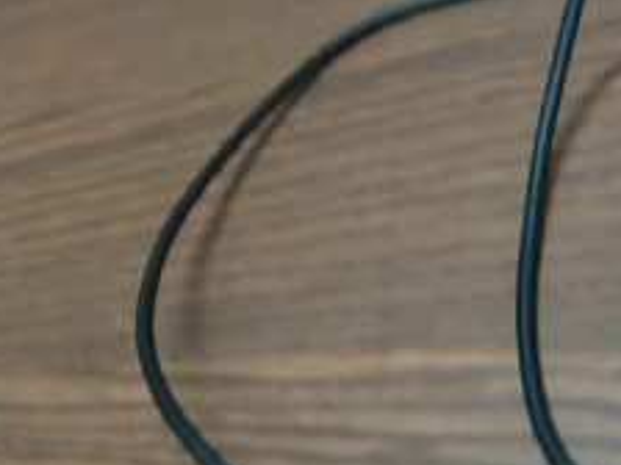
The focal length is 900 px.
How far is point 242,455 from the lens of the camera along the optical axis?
0.22 meters

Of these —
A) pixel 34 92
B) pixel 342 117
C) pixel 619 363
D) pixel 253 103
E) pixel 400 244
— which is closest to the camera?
pixel 619 363

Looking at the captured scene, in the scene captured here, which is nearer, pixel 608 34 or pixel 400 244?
pixel 400 244

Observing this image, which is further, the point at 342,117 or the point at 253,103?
the point at 253,103

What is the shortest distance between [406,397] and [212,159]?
102 mm

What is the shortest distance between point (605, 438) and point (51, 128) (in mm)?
237

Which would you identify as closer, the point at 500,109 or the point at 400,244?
the point at 400,244

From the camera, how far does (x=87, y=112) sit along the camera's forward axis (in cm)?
34.2

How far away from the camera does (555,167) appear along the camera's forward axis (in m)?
0.25

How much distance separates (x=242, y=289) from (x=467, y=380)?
0.07 m

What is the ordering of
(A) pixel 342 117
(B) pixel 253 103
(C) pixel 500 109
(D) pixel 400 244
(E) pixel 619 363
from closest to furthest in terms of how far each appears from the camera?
(E) pixel 619 363
(D) pixel 400 244
(C) pixel 500 109
(A) pixel 342 117
(B) pixel 253 103

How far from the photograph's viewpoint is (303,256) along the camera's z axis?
255mm

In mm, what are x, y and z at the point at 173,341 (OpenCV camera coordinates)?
(-38, 31, 249)

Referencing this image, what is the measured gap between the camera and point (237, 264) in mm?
261

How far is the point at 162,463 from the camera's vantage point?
223mm

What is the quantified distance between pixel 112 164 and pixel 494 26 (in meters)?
0.14

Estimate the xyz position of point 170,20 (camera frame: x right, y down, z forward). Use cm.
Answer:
(-5.5, -8.3, 36.5)

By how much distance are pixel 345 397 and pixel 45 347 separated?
0.324 ft

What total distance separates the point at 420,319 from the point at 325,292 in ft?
0.10

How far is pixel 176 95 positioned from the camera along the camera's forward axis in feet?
1.08

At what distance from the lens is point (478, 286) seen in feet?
0.75

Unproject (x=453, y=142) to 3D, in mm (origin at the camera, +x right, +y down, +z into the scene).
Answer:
(42, -26, 265)

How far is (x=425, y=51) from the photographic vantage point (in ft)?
0.98
